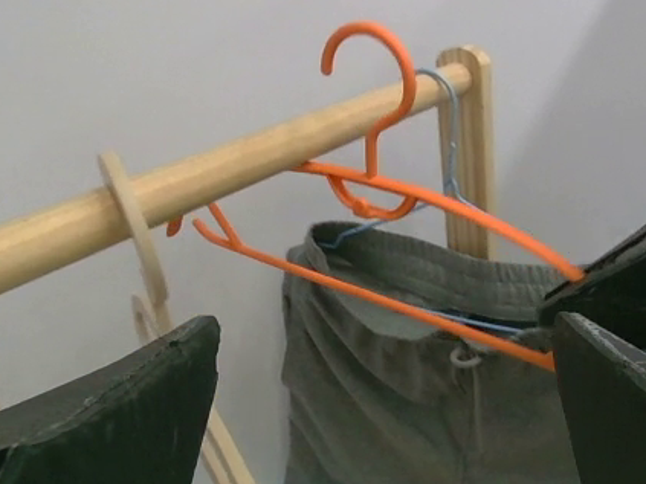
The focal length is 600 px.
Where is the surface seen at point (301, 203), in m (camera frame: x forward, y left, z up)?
(0.709, 0.023, 0.044)

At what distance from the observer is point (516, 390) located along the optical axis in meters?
0.492

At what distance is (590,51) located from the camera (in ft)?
2.515

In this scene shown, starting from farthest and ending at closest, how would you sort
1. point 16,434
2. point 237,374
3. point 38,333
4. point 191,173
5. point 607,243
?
point 607,243 → point 237,374 → point 38,333 → point 191,173 → point 16,434

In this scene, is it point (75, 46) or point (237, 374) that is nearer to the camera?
point (75, 46)

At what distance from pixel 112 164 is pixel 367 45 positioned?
1.470 ft

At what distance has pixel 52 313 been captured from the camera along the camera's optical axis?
672 millimetres

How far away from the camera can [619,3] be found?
2.477 feet

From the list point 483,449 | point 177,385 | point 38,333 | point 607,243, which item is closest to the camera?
point 177,385

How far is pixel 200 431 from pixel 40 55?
20.85 inches

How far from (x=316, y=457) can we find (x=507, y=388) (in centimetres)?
31.7

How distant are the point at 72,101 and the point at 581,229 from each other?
2.267 feet

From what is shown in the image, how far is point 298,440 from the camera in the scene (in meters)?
0.729

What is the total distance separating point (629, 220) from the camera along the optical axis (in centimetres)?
89.3

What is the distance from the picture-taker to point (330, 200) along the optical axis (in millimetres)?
718

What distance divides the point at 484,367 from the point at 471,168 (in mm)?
172

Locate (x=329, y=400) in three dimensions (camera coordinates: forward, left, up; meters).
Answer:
(0.669, -0.008, -0.178)

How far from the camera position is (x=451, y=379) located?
1.713 feet

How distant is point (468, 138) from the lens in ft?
1.660

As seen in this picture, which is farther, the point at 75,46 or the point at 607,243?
the point at 607,243

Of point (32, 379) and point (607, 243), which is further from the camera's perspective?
point (607, 243)

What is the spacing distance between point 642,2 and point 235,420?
0.778 m

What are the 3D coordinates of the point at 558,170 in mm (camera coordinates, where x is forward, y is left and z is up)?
(815, -333, 102)
